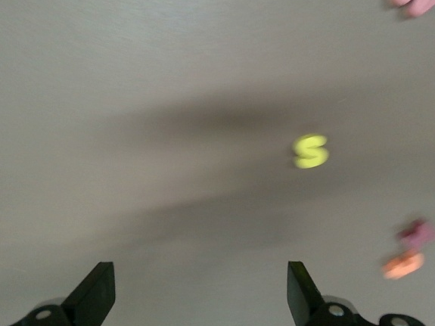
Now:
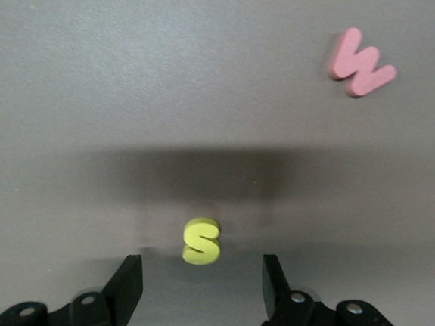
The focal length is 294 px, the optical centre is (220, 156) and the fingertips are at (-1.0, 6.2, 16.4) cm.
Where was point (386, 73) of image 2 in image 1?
out of view
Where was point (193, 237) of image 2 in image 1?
[302, 149]
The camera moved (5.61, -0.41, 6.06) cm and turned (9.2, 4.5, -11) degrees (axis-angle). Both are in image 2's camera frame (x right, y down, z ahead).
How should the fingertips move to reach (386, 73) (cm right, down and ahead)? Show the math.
Match in image 1: out of view, so can't triangulate
Depth by eye ≈ 15.2 cm
Right of the camera = (x − centre x) × depth / focal length = (386 − 220) × 15.2 / 294 = 8.6 cm
Down from the camera = (y − centre y) × depth / focal length = (73 − 156) × 15.2 / 294 = -4.3 cm
From the fingertips = (right, down, depth) − fingertips = (8.6, -4.3, 15.2) − (-1.0, 6.2, 16.4) = (9.6, -10.5, -1.2) cm
Would the fingertips close on that exact spot? no
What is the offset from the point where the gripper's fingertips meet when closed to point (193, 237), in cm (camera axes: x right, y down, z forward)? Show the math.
Match in image 1: (302, 149)
Lens distortion: small
Without the rotation = (302, 149) rotated by (-9.2, -4.5, 11) degrees = (274, 209)
Parallax in x = 274 − 193 = 81 px
Pixels from centre = 274 − 220 = 54 px
Depth = (focal length × move right − pixels from centre × move ahead) / parallax = (294 × 5.61 − 54 × 6.06) / 81 = (1649.34 − 327.24) / 81 = 1322.1 / 81 = 16.3 cm
Right of the camera = (x − centre x) × depth / focal length = (193 − 220) × 16.3 / 294 = -1.5 cm
Down from the camera = (y − centre y) × depth / focal length = (237 − 156) × 16.3 / 294 = 4.5 cm
From the fingertips = (right, down, depth) − fingertips = (-1.5, 4.5, 16.3) − (-1.0, 6.2, 16.4) = (-0.5, -1.7, -0.1) cm
Would the fingertips close on that exact spot? maybe
